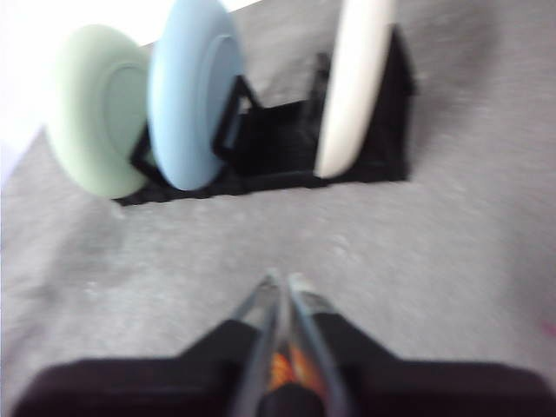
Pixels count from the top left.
Measured from the fingertips, the rack near (278, 140) is 35cm away.
Expressed in the hand's own frame, the displacement to the apple near (286, 369) is 0cm to the right, 16cm down and 13cm forward.
